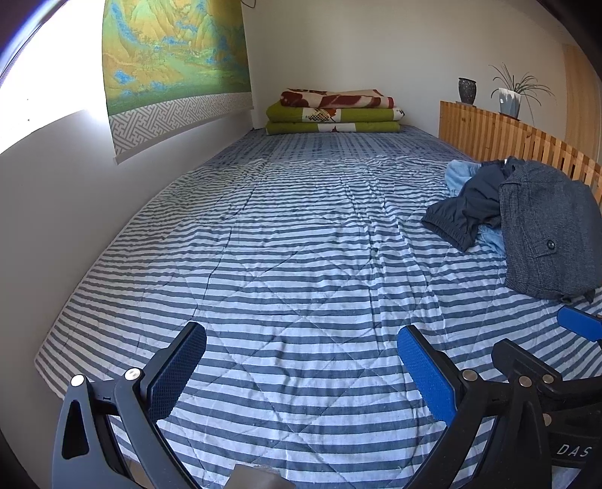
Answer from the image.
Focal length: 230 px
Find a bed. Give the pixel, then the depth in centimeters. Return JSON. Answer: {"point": [286, 263], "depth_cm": 38.5}
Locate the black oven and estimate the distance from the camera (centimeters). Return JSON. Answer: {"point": null, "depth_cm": null}
